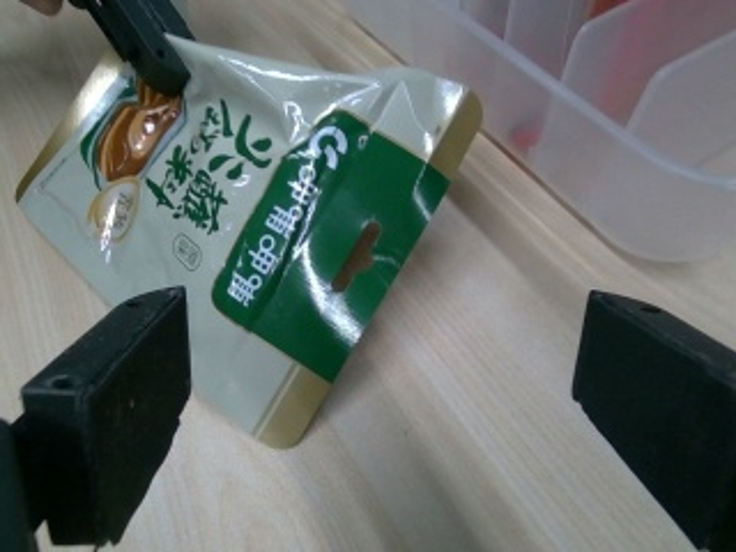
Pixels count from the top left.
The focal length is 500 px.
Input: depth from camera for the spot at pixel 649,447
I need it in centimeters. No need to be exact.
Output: 8 cm
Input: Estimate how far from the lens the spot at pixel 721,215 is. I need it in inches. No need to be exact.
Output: 5 in
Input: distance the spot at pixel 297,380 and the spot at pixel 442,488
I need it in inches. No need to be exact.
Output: 2 in
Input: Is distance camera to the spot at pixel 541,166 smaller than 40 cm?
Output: yes
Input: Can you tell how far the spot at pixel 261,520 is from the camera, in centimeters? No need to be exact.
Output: 14 cm
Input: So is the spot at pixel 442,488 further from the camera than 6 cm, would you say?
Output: yes
